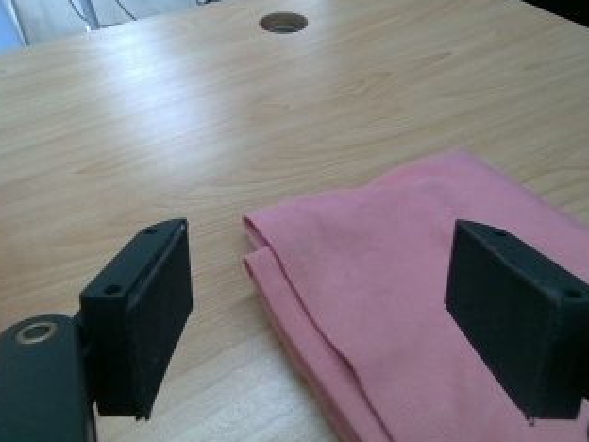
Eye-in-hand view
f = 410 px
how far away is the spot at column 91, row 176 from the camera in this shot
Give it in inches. 10.3 in
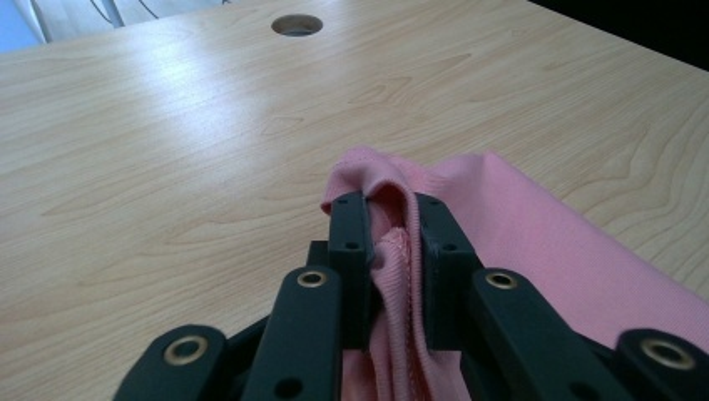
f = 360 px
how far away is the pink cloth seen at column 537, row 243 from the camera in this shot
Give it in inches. 6.1 in
